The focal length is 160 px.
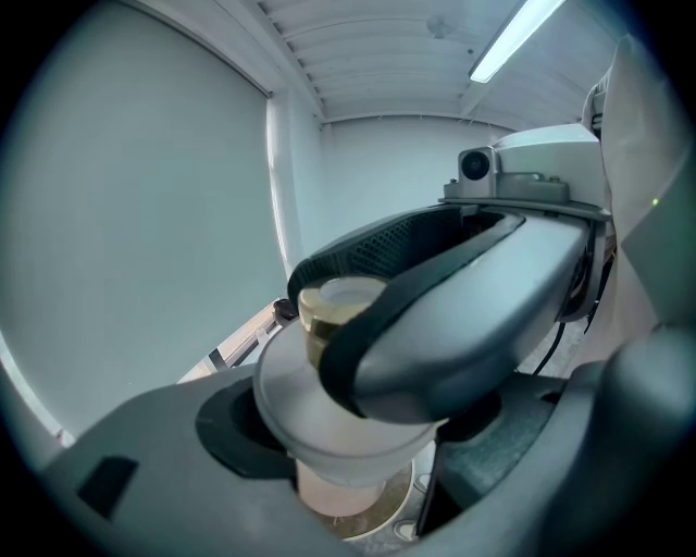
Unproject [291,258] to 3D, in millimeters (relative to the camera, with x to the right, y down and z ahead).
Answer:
(-541, -171, 1489)

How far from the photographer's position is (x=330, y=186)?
7.067 ft

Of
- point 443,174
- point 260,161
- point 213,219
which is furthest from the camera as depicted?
point 443,174

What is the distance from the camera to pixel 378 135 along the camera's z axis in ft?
6.053

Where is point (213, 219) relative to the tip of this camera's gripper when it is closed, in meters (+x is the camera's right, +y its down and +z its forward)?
(-0.783, -0.381, 0.642)

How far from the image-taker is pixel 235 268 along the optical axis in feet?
3.050

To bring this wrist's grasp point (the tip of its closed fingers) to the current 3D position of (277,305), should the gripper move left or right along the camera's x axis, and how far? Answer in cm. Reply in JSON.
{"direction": "left", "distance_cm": 60.5}

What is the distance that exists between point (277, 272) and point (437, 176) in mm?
2372

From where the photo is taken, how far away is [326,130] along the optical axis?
6.153 ft

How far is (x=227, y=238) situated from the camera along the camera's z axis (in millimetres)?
864

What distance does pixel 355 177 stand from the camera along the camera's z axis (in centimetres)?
208.7

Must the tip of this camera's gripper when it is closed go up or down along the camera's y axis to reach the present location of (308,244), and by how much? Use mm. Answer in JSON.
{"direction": "up", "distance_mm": 371}

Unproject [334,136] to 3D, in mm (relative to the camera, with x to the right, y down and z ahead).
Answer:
(-217, -1994, 1917)

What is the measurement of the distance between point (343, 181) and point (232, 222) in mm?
1711

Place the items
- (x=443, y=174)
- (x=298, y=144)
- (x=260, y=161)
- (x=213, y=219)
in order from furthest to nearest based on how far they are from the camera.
(x=443, y=174)
(x=298, y=144)
(x=260, y=161)
(x=213, y=219)

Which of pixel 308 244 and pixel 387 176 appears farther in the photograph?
pixel 387 176

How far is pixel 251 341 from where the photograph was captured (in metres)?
1.157

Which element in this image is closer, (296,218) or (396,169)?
(296,218)

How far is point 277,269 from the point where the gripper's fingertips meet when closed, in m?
1.446

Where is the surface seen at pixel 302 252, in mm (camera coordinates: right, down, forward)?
(-427, -216, 1460)

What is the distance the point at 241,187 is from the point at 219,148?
0.305 metres

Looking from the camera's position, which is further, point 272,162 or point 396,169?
point 396,169

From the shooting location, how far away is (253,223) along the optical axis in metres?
1.088

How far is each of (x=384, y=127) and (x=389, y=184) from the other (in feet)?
2.762

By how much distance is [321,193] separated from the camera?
1.924 m

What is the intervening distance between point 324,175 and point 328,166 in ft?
0.551

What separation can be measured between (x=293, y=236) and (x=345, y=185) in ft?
4.090
